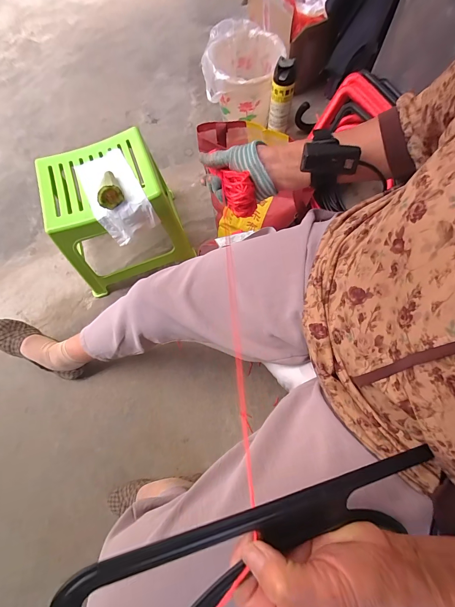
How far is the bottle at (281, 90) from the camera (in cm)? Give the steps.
Opposite edges: (286, 57), (276, 131)
True span ≈ 22.4 cm
Span in pixels = sqrt((286 - 276)^2 + (131 - 57)^2) = 75 px
Focal length ≈ 290 px
Depth = focal length * true span / span in pixels = 290 * 22.4 / 75 = 86.6 cm
